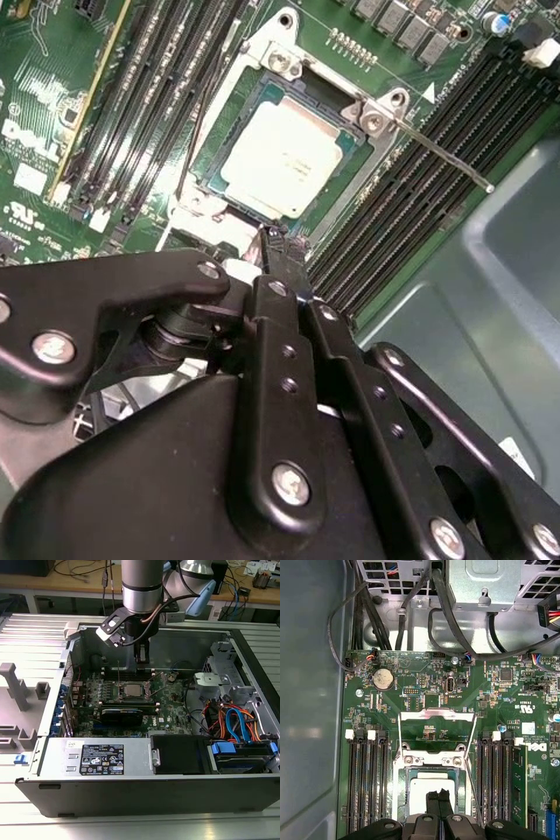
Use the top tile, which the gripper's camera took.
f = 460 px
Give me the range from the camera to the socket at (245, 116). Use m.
0.192 metres
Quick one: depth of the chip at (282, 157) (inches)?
7.8 inches
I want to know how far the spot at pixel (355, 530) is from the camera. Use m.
0.072 metres
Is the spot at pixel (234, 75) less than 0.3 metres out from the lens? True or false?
true
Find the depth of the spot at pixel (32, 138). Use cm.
19.5 centimetres
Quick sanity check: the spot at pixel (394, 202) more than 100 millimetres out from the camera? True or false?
true
